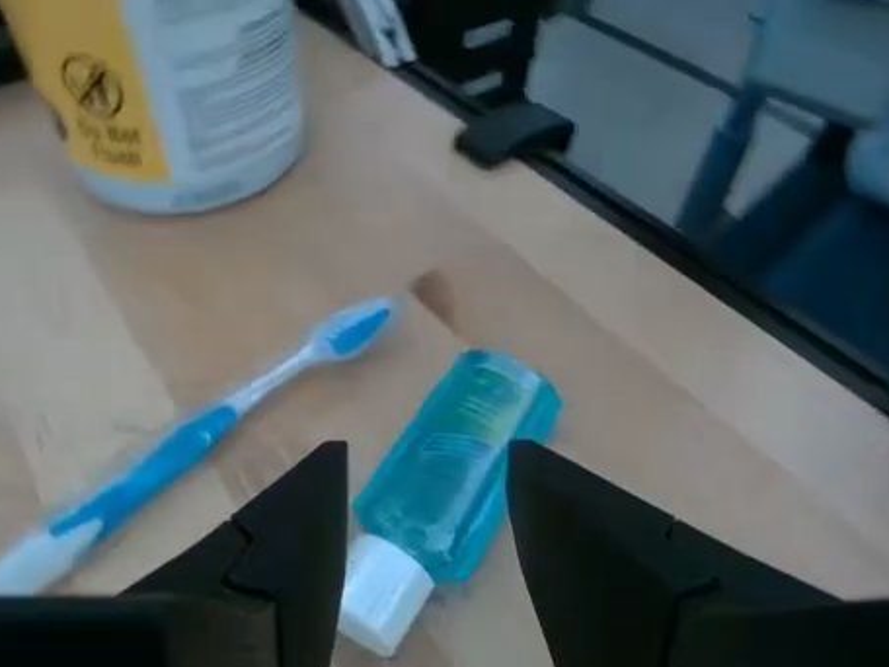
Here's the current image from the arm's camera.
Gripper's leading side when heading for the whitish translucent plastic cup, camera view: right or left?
left
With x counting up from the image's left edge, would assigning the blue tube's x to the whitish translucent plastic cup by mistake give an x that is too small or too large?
too large
